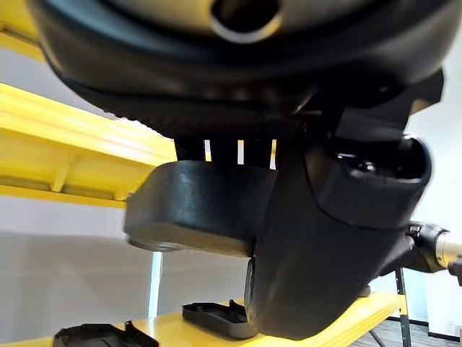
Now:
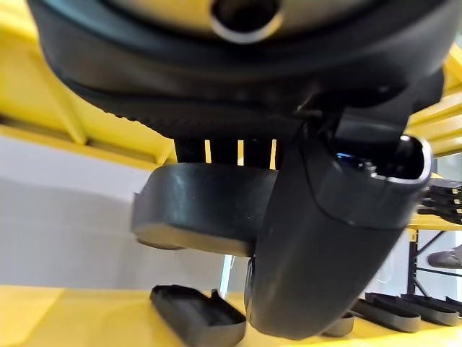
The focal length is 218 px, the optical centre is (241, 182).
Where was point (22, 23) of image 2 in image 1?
out of view
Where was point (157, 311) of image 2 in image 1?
out of view
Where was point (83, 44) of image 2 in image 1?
on the gripper
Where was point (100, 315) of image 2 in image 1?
out of view
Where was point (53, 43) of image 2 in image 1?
on the gripper
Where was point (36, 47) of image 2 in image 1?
out of view
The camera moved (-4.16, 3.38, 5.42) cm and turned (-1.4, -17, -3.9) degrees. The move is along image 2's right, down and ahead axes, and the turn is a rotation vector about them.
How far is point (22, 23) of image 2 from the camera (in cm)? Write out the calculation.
Same point in image 1: out of view, so can't triangulate
Depth ≈ 12.1 cm
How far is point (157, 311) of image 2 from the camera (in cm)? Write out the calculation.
Same point in image 1: out of view, so can't triangulate
Depth ≈ 11.1 cm
